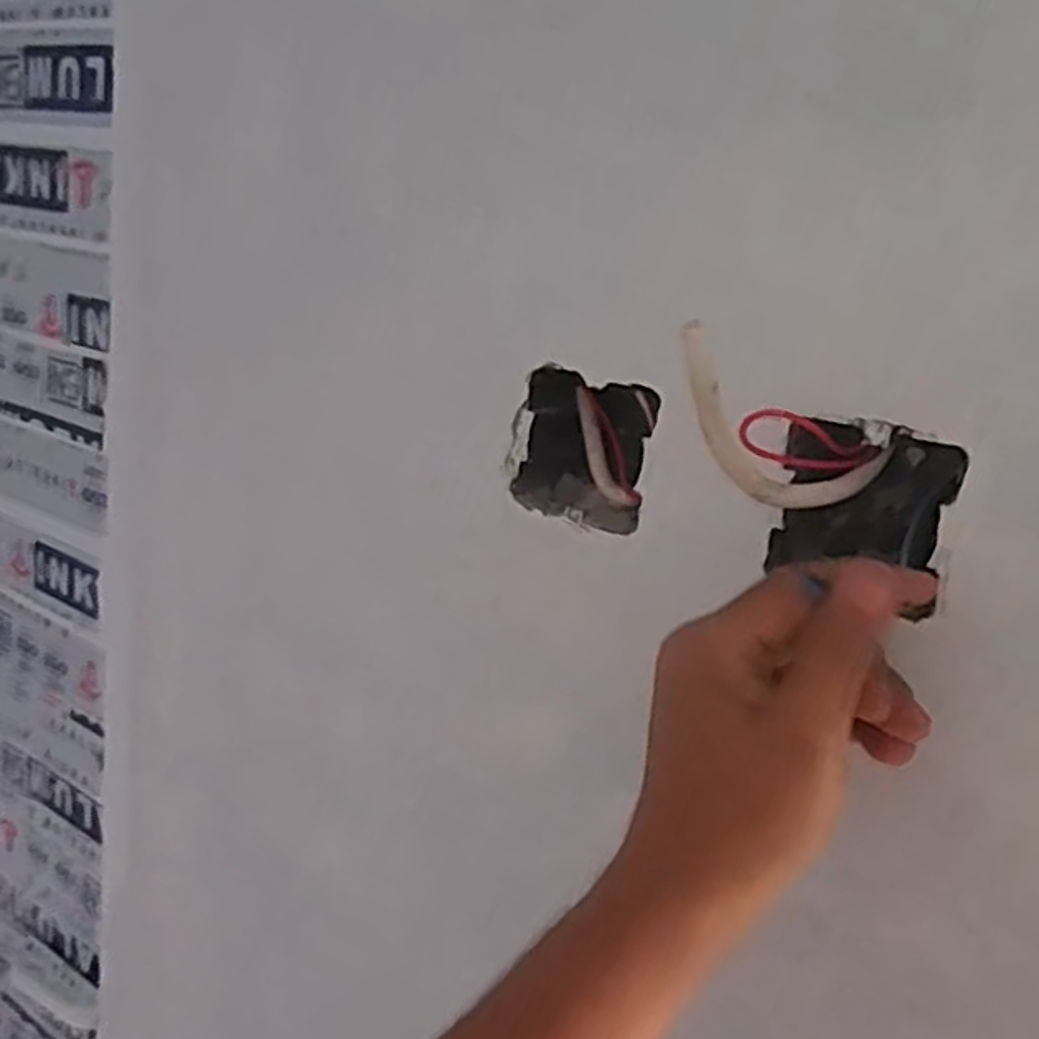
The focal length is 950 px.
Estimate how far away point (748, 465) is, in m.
0.330
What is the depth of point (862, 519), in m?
0.344
